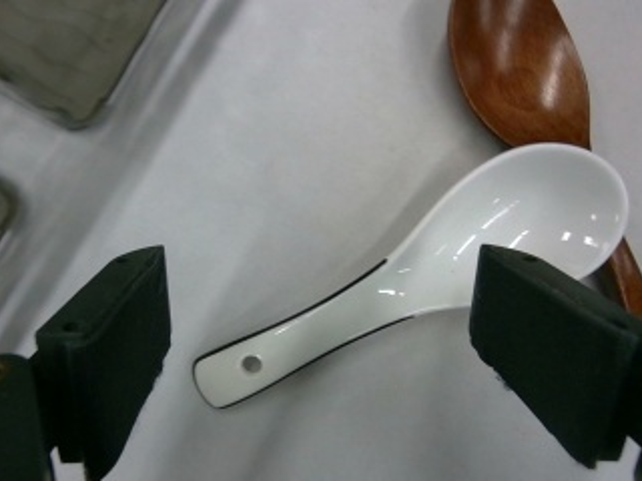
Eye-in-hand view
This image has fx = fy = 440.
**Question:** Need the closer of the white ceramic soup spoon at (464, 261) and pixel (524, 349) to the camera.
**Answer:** pixel (524, 349)

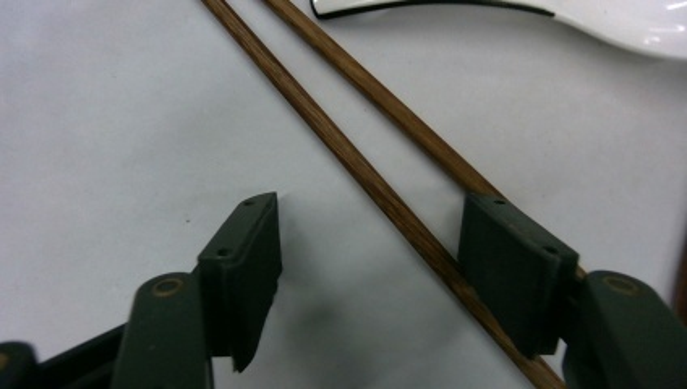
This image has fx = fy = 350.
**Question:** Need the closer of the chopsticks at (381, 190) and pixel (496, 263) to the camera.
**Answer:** pixel (496, 263)

